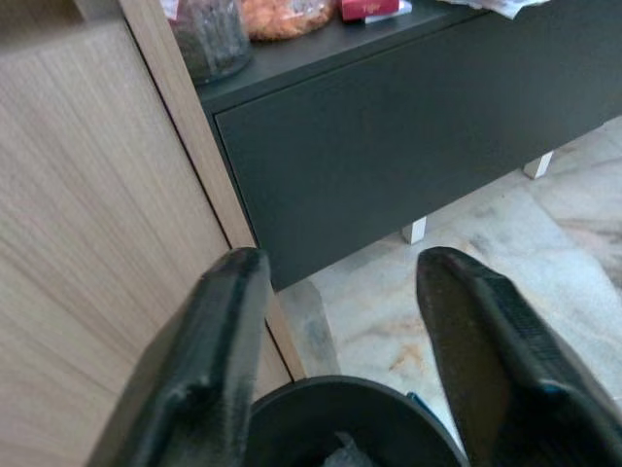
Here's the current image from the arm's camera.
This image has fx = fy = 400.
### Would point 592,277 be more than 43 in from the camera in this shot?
No

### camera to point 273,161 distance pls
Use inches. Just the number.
18.0

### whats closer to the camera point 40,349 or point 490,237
point 40,349

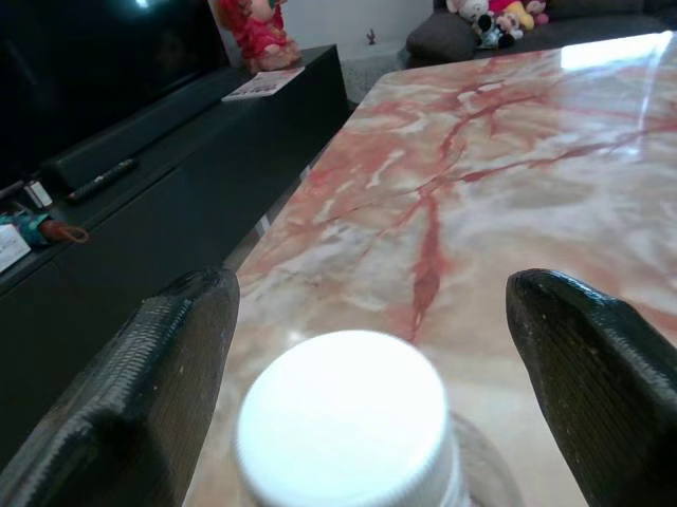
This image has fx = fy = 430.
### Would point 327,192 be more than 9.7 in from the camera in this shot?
Yes

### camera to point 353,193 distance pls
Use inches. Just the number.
15.5

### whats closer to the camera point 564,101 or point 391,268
point 391,268

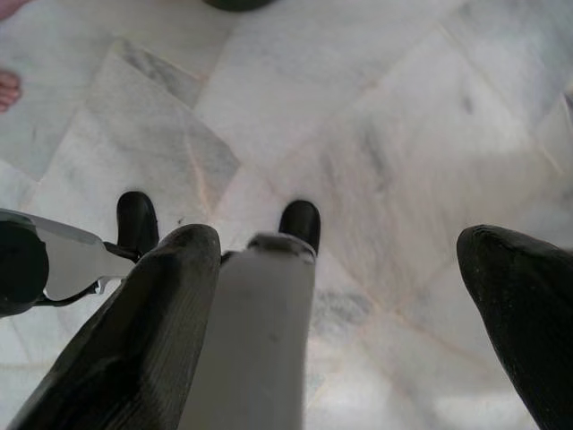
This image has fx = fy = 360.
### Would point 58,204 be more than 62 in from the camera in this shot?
No

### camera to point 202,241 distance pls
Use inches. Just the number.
3.6

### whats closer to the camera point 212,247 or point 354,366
point 212,247

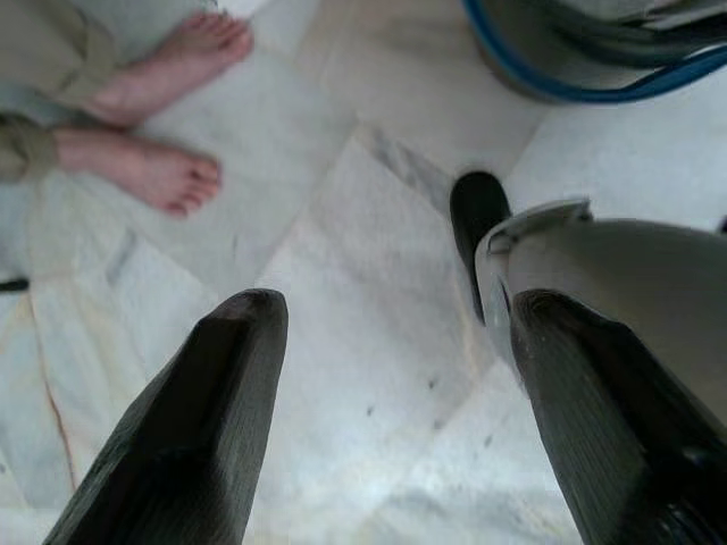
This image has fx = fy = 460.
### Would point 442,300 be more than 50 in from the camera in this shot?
No

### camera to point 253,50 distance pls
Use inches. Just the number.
24.8

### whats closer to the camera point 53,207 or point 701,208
point 701,208

